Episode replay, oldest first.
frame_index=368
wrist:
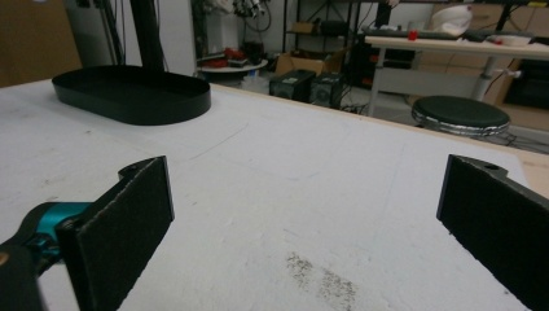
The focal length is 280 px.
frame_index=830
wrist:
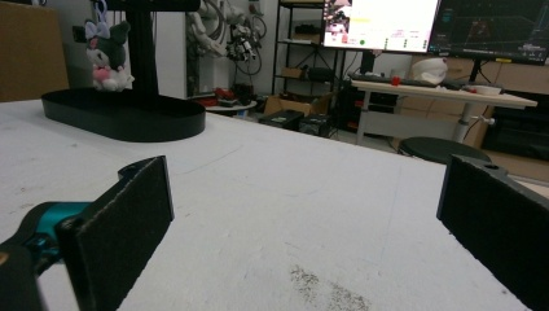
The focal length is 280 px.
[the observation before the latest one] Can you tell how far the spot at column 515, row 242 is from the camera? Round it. 0.06 m
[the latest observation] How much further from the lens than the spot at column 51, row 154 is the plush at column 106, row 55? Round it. 0.17 m
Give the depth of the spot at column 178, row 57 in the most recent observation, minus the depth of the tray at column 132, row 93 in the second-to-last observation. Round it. 2.09 m
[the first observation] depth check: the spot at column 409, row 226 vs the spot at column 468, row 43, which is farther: the spot at column 468, row 43
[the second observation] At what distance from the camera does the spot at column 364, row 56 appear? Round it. 1.73 m
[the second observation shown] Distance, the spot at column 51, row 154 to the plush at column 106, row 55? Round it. 0.25 m
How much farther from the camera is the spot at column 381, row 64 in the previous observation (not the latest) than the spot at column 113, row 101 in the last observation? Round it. 1.12 m
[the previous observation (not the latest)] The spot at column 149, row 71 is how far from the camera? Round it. 0.54 m
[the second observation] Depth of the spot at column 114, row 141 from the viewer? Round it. 0.37 m
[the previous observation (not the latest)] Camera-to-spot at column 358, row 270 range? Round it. 0.19 m
